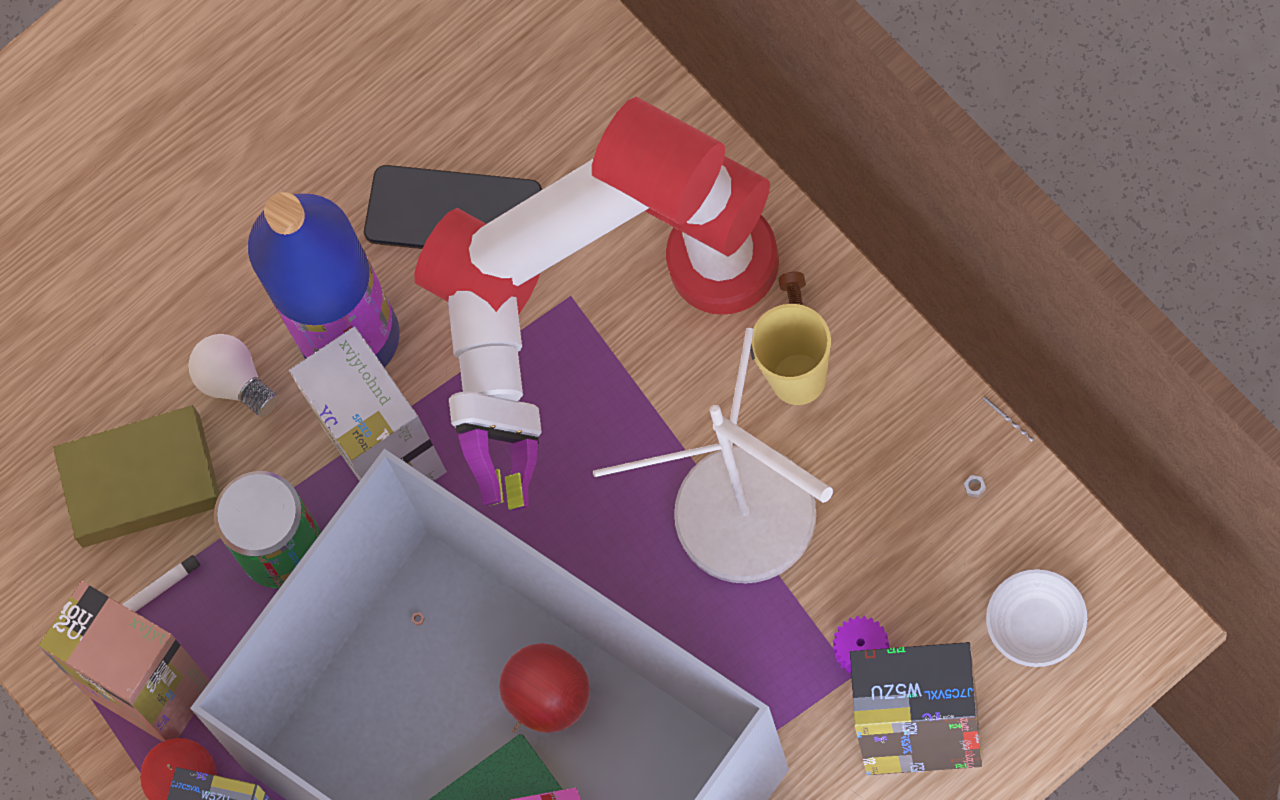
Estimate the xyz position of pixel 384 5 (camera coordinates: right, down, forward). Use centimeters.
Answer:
(-22.8, -35.3, 370.1)

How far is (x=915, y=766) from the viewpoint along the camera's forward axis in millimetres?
3414

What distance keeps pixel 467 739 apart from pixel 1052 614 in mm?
501

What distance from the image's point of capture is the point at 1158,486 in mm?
3632

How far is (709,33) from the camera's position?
3.853 meters

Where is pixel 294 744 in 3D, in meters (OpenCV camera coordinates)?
(-0.292, 0.291, 3.493)

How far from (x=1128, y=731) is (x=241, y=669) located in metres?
1.355

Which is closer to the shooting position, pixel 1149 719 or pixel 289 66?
pixel 289 66

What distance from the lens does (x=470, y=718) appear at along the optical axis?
3484 mm

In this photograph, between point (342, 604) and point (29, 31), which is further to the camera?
point (29, 31)

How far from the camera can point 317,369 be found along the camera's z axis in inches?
134.99

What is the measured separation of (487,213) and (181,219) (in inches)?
10.81

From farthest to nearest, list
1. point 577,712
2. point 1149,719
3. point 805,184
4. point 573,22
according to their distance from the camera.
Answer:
point 1149,719 → point 805,184 → point 573,22 → point 577,712

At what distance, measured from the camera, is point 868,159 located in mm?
3672

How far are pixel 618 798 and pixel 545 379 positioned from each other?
1.236 feet

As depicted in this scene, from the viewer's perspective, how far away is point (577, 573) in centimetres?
351.6

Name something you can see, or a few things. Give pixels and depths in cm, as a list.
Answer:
- box (916, 708): 326.8 cm
- gear (858, 637): 344.9 cm

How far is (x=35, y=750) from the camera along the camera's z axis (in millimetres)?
4504
